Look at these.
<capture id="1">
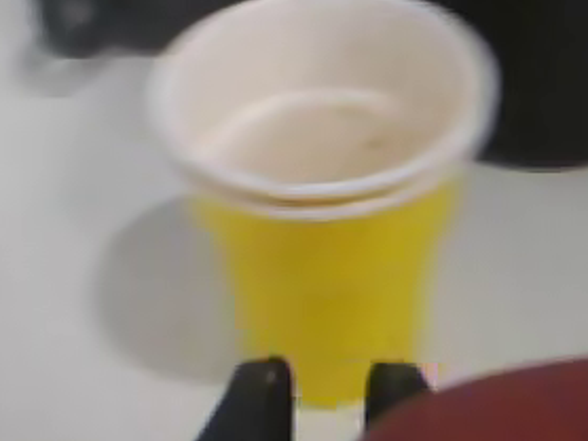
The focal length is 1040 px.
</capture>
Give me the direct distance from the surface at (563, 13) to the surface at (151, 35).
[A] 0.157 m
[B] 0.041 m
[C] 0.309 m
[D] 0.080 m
[A] 0.157 m
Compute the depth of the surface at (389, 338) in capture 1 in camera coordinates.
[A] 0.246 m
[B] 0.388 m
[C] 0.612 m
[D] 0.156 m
[A] 0.246 m
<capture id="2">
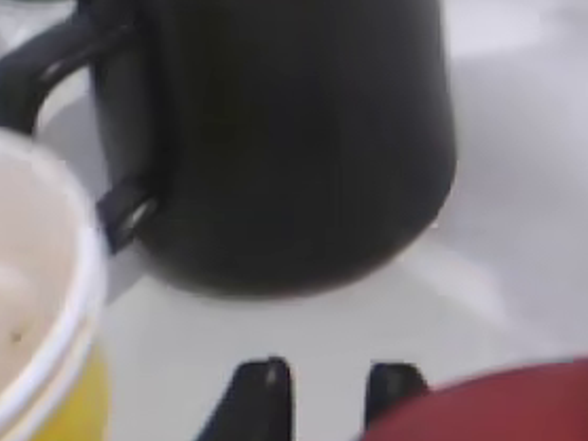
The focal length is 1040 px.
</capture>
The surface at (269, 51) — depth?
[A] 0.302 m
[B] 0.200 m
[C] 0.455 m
[B] 0.200 m
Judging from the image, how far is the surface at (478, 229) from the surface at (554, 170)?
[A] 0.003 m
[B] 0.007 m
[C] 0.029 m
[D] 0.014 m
[C] 0.029 m
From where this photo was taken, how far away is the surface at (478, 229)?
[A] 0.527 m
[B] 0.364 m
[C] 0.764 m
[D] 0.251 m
[D] 0.251 m
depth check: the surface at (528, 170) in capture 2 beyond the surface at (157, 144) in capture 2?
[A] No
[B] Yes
[B] Yes
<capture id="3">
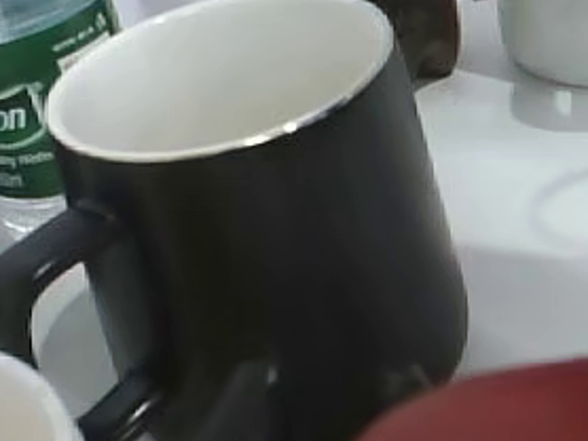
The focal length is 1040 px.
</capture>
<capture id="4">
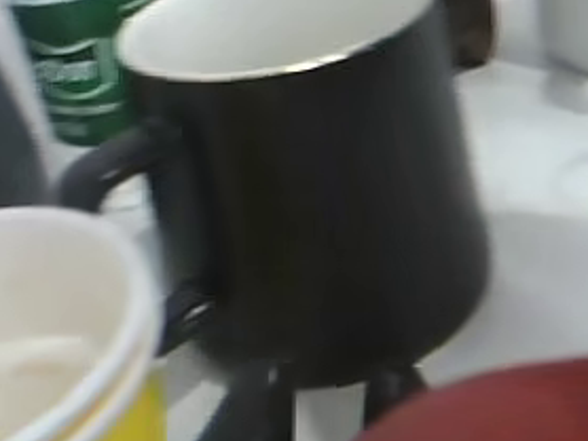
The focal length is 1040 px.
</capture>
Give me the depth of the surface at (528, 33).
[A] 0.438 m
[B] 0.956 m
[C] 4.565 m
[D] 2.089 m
[A] 0.438 m
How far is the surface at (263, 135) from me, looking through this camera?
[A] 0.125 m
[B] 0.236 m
[B] 0.236 m
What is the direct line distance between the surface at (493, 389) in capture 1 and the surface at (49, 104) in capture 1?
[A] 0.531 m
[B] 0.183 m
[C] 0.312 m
[C] 0.312 m
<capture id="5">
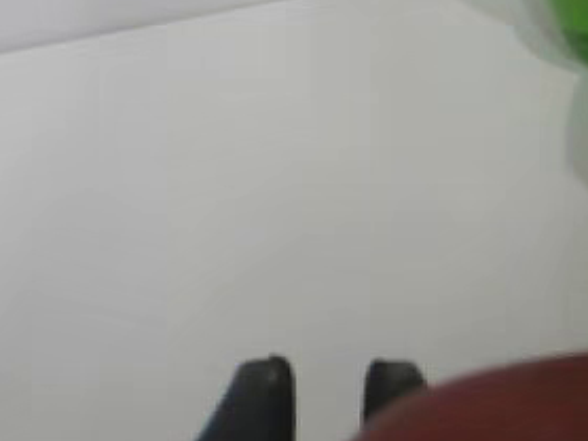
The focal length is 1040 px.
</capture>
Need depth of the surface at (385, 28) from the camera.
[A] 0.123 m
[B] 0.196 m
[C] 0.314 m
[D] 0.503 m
[C] 0.314 m
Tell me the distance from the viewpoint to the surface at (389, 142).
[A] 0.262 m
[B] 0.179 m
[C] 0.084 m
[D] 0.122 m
[A] 0.262 m
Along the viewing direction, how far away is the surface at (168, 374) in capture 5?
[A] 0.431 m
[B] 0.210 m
[B] 0.210 m
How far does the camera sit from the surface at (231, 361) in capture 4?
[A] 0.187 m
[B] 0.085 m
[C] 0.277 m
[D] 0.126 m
[C] 0.277 m
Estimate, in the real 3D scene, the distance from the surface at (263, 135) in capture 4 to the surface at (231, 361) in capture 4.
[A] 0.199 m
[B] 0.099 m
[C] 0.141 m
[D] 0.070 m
[D] 0.070 m
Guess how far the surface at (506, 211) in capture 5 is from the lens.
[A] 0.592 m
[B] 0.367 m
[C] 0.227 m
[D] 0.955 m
[C] 0.227 m
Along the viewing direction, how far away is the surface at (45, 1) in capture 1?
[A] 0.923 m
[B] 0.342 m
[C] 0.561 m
[B] 0.342 m
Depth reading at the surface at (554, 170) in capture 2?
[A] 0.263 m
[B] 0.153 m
[A] 0.263 m
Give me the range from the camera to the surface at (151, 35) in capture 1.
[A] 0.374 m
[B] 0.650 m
[A] 0.374 m
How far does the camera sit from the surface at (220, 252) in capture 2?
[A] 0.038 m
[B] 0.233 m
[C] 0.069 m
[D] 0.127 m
[B] 0.233 m
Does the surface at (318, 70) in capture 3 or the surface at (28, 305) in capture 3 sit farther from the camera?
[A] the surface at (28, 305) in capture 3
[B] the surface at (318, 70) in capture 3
[B] the surface at (318, 70) in capture 3
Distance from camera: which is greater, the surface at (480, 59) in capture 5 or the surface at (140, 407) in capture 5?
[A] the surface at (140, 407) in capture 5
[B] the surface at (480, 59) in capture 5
[B] the surface at (480, 59) in capture 5
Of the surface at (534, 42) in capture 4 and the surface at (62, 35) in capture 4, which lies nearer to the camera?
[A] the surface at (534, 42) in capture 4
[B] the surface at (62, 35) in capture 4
[B] the surface at (62, 35) in capture 4
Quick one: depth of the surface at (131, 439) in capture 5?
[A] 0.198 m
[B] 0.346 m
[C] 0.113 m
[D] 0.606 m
[A] 0.198 m
